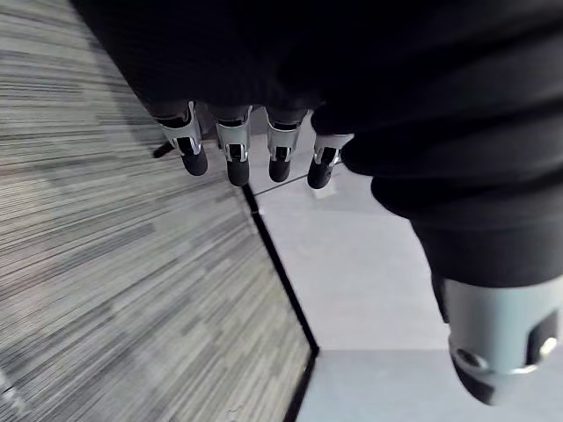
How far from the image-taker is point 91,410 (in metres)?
0.572

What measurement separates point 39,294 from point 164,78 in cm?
71.2

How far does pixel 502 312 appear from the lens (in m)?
0.076

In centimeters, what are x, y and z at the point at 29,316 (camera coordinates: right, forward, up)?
(-51.8, 53.0, -19.0)

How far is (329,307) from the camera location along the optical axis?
4.589ft

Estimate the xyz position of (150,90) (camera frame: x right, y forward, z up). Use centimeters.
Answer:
(-3.8, 7.4, 3.7)

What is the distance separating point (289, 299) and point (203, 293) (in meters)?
0.619

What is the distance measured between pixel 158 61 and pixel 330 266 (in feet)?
4.305

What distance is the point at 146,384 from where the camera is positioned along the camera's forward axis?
0.688 meters

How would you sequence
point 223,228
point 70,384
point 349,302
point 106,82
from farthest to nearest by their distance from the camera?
point 349,302, point 223,228, point 106,82, point 70,384

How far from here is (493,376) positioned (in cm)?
11.7

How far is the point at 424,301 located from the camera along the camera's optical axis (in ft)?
3.959

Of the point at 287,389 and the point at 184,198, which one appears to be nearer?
the point at 184,198

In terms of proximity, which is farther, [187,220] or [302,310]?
[302,310]

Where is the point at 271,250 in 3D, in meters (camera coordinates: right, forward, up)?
(-0.088, 1.412, -0.156)

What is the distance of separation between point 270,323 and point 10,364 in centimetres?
89.6

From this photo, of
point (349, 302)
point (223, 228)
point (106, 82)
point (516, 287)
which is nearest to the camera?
point (516, 287)

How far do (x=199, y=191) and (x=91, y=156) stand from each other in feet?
1.290

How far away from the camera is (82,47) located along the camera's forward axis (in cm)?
80.5

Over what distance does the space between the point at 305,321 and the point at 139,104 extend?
1.275 m

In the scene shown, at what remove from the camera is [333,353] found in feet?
4.664

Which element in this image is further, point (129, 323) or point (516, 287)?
point (129, 323)

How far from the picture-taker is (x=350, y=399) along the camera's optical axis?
44.14 inches
